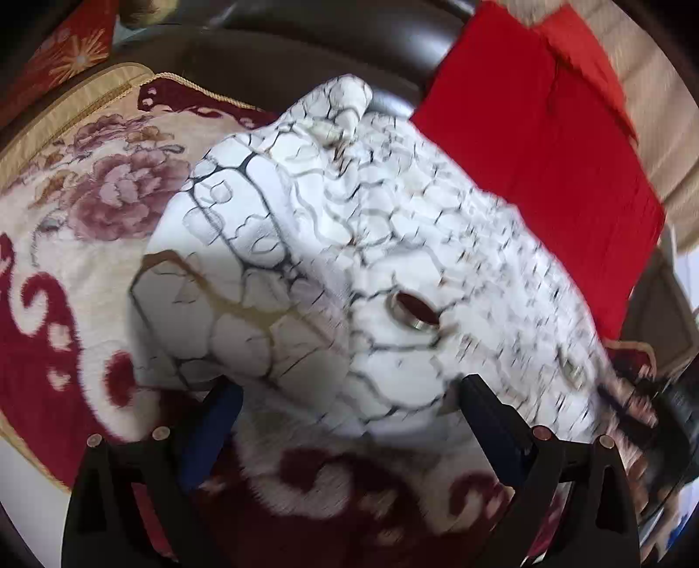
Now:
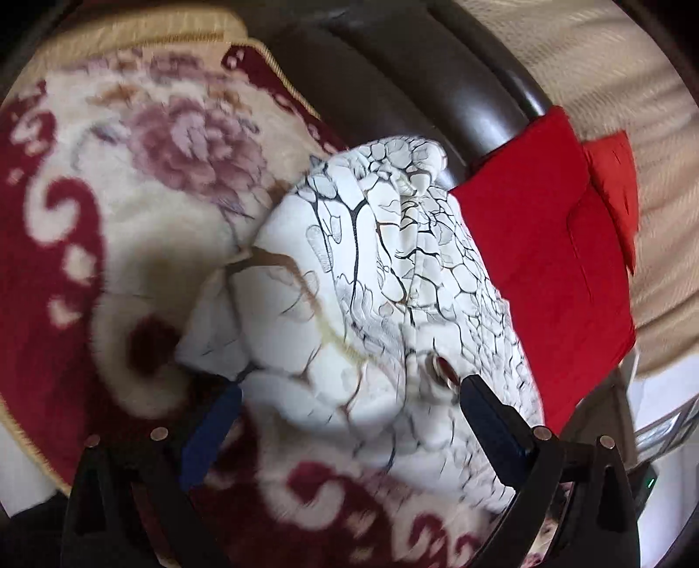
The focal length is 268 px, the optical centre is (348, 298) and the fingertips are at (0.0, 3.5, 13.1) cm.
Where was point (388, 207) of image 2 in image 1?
[298, 157]
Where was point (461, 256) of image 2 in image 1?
[431, 175]
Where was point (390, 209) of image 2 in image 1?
[303, 158]
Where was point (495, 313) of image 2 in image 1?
[494, 222]
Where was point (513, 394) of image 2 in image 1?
[544, 309]
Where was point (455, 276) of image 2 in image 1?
[430, 198]
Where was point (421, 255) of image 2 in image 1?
[365, 190]
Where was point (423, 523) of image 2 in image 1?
[466, 486]
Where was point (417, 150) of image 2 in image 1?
[333, 92]
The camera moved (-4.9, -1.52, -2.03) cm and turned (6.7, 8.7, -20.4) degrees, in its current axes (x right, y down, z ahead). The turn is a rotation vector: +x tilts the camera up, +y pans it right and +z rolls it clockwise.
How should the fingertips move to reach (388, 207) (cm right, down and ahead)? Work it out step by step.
In image 1: (298, 157)
Lens distortion: significant, but it mostly cancels in the depth
Without the rotation = (298, 157) rotated by (-6.7, -8.7, 20.4) degrees = (306, 176)
Disparity in x = 306 - 388 = -82 px
Pixels from centre = 306 - 348 = -42 px
Depth = (focal length * move right - pixels from centre * move ahead) / disparity = (268 * (-4.9) - (-42) * (-2.03)) / (-82) = (-1313.2 - 85.26) / (-82) = -1398.46 / (-82) = 17.1 cm
Right of the camera ~ 2.7 cm
Down from the camera ~ -6.1 cm
From the fingertips = (right, down, depth) - fingertips = (2.7, -6.1, 17.1) - (0.0, 3.5, 13.1) = (2.7, -9.6, 4.0) cm
Between the fingers? no
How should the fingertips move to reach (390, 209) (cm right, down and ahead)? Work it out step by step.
In image 1: (303, 158)
Lens distortion: significant, but it mostly cancels in the depth
Without the rotation = (303, 158) rotated by (-6.7, -8.7, 20.4) degrees = (310, 179)
Disparity in x = 310 - 390 = -80 px
Pixels from centre = 310 - 348 = -38 px
Depth = (focal length * move right - pixels from centre * move ahead) / disparity = (268 * (-4.9) - (-38) * (-2.03)) / (-80) = (-1313.2 - 77.14) / (-80) = -1390.34 / (-80) = 17.4 cm
Right of the camera ~ 2.9 cm
Down from the camera ~ -6.0 cm
From the fingertips = (right, down, depth) - fingertips = (2.9, -6.0, 17.4) - (0.0, 3.5, 13.1) = (2.9, -9.5, 4.3) cm
Between the fingers? no
